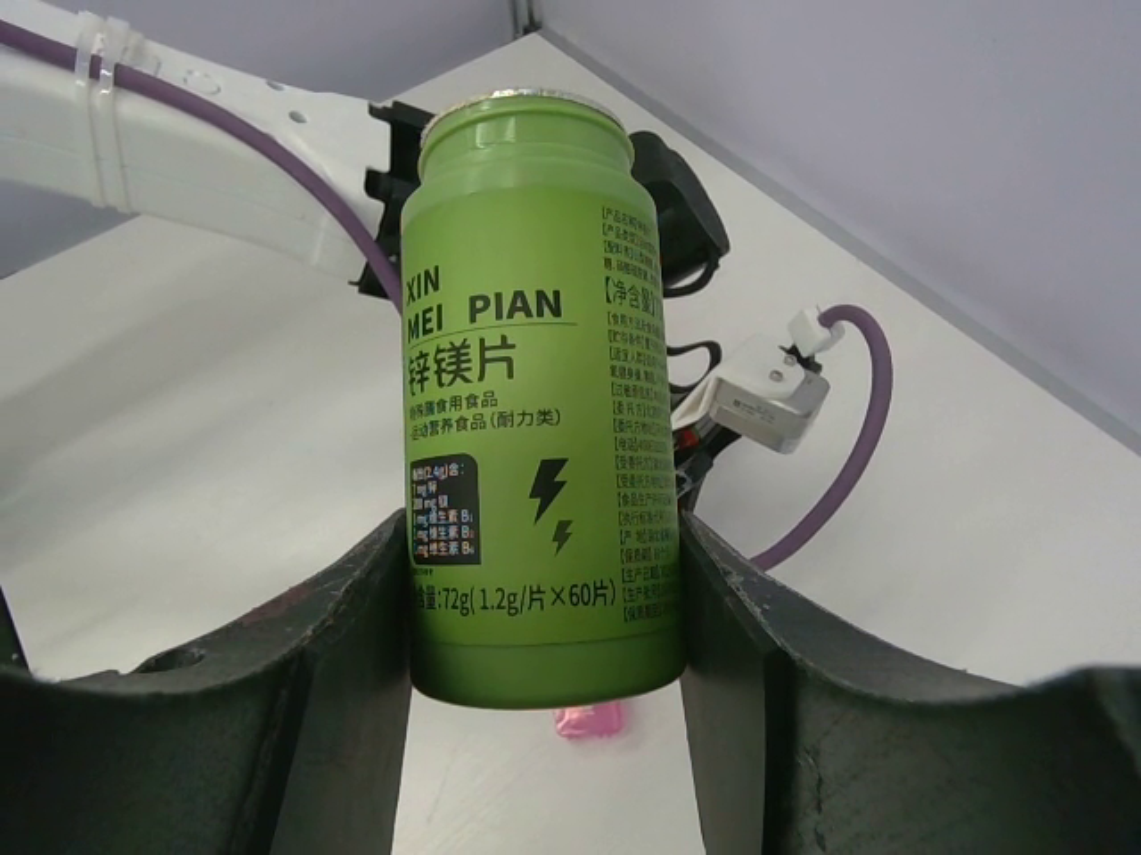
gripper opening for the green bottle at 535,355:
46 mm
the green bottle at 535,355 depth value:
109 mm
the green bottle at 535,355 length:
101 mm
